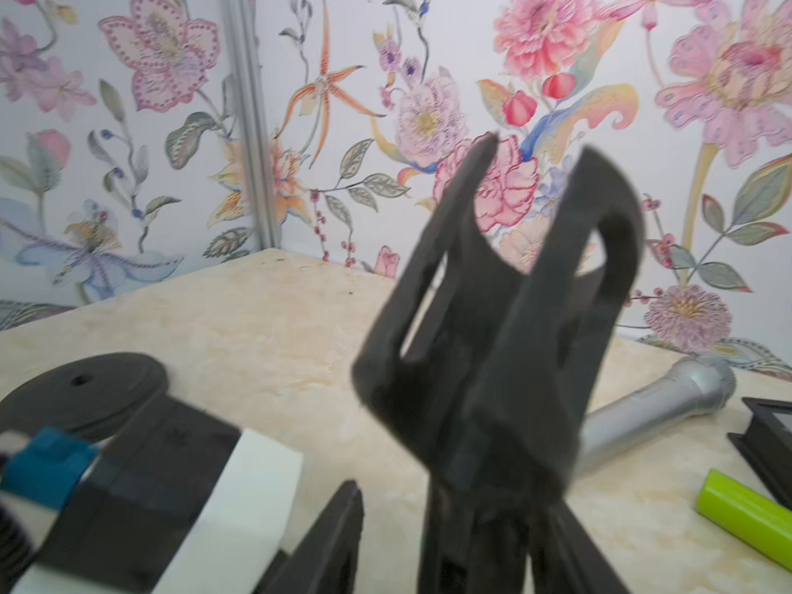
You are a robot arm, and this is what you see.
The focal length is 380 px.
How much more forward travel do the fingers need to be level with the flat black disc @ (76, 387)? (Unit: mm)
Approximately 196 millimetres.

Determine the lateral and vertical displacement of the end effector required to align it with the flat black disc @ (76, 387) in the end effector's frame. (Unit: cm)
You'd move 33 centimetres to the left and 13 centimetres down.

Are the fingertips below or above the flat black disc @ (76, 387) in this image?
The fingertips appear below the flat black disc @ (76, 387) in the image.

